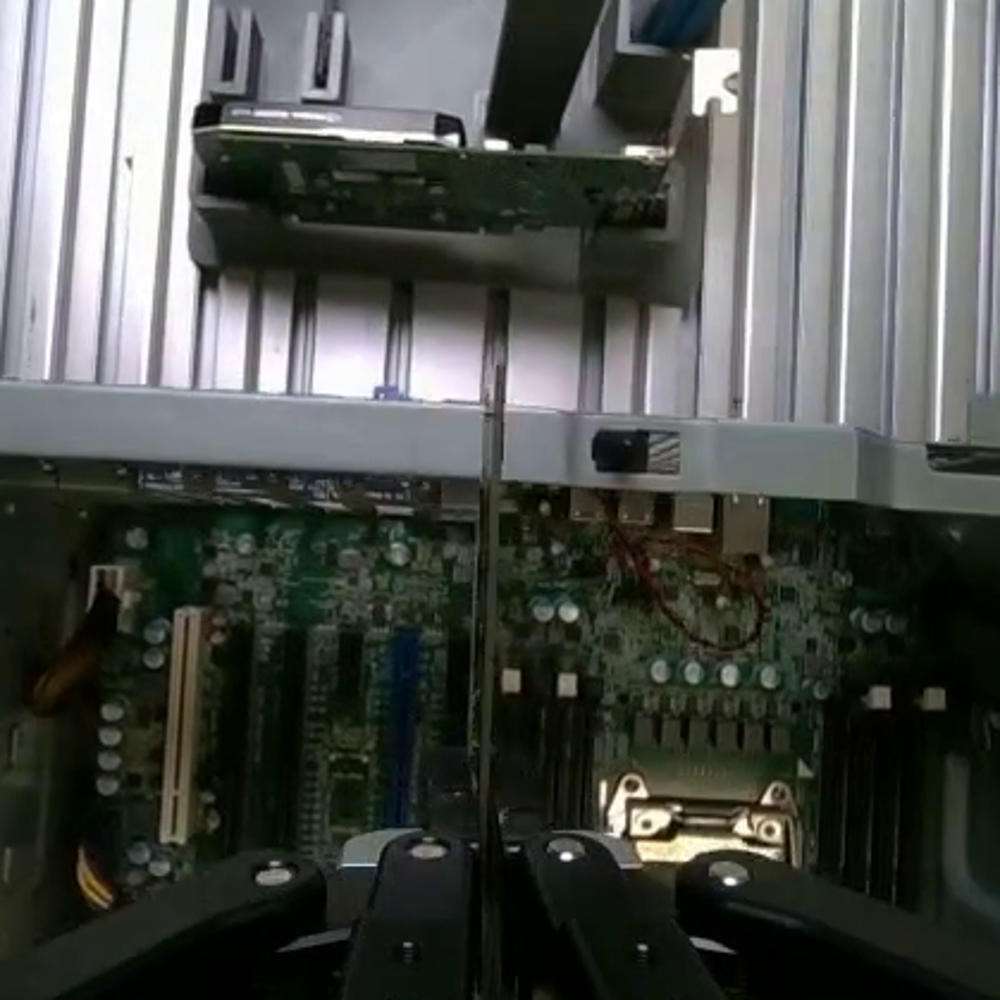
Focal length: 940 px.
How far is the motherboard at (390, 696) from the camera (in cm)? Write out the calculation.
Physical span ~ 29.9 cm
Edge pixels: (77, 706), (871, 681)
Span in pixels = sqrt((871 - 77)**2 + (706 - 681)**2) = 794 px
Depth = focal length * physical span / span in pixels = 940 * 29.9 / 794 = 35.4 cm
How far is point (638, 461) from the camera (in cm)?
21.0
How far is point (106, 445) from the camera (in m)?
0.209
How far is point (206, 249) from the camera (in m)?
0.379
